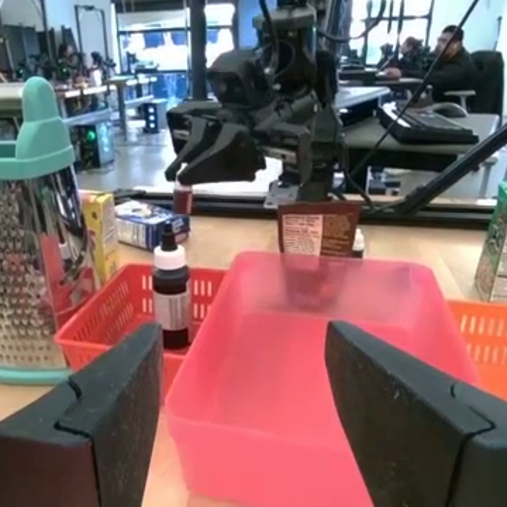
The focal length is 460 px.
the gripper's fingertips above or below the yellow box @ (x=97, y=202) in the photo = Below.
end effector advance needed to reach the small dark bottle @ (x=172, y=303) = 10.9 inches.
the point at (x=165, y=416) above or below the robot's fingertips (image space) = Below.
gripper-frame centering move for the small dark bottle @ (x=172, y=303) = Left by 1.4 inches, down by 4.9 inches.
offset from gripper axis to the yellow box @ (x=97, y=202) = Left by 4.6 inches, down by 2.0 inches.
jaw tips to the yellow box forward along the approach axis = 14.4 inches.
